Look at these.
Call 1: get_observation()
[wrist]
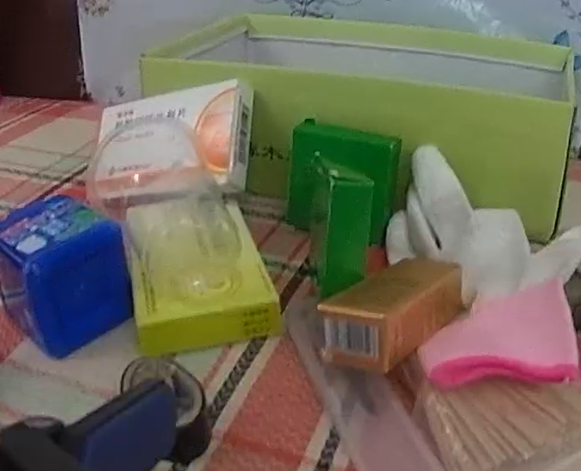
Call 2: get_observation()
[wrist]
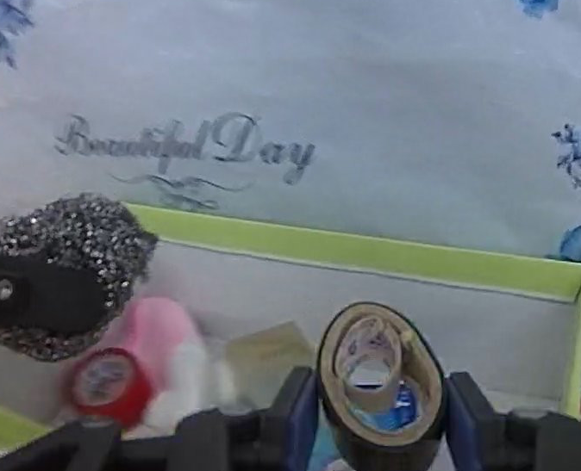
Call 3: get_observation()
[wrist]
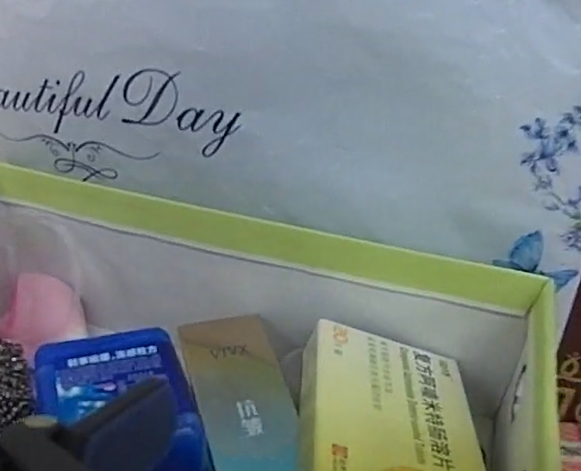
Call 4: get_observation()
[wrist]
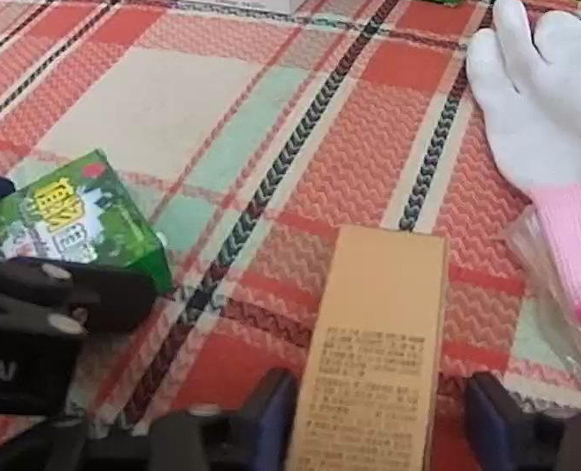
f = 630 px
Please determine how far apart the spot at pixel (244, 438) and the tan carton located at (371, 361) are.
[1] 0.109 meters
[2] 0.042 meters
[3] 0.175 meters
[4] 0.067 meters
2

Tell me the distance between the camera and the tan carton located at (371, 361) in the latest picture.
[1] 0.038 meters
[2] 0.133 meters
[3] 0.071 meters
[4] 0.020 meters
2

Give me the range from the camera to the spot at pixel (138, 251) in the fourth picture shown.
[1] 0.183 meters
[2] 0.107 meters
1

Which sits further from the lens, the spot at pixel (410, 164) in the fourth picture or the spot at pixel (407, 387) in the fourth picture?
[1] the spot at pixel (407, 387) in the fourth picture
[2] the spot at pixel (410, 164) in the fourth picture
2

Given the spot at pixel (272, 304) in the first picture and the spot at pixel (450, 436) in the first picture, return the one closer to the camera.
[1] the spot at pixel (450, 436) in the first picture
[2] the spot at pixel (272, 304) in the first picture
1

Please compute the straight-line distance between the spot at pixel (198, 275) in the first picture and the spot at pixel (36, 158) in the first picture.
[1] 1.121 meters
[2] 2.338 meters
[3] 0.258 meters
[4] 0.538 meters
3

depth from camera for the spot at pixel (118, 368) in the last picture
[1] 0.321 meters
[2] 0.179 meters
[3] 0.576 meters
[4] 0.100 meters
2

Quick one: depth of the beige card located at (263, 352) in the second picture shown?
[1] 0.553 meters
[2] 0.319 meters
2

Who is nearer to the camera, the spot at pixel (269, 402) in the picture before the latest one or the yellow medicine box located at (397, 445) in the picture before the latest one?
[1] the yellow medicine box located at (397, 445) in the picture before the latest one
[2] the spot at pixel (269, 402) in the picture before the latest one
1

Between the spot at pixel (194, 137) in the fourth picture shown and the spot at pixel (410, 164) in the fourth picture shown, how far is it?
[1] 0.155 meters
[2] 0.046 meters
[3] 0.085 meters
3

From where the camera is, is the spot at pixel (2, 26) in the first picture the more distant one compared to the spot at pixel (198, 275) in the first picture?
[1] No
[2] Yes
2

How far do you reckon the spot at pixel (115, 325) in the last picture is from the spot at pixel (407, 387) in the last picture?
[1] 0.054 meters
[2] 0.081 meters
2

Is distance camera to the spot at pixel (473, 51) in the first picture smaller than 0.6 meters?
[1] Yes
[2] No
1

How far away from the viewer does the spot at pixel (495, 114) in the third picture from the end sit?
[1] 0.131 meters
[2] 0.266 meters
2

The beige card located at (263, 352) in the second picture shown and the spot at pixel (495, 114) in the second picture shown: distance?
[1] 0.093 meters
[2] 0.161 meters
2

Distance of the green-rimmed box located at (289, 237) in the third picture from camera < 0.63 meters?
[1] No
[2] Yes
2

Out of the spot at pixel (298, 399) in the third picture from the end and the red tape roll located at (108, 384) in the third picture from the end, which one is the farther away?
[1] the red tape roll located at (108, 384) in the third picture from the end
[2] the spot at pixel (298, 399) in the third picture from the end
1

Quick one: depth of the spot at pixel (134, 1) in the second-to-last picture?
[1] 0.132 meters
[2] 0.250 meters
2

